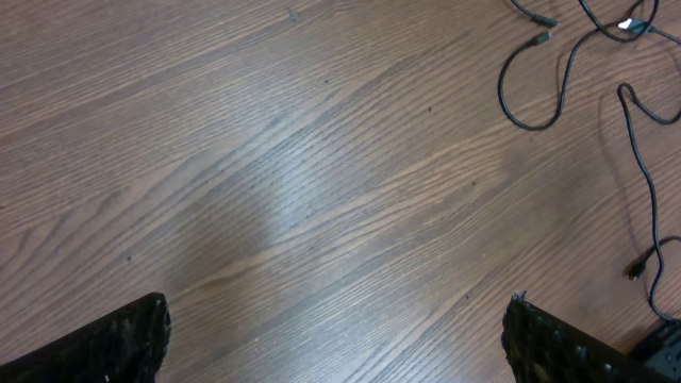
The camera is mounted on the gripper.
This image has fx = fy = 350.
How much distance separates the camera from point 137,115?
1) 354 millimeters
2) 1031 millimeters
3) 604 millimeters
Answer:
1)
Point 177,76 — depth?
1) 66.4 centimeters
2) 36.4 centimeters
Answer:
2)
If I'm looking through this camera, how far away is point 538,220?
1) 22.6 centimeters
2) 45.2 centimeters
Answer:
2)
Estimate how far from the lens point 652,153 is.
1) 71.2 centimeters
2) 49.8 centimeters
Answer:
2)
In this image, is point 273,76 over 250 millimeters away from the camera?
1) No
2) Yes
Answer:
2)
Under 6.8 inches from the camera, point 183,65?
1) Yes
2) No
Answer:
2)
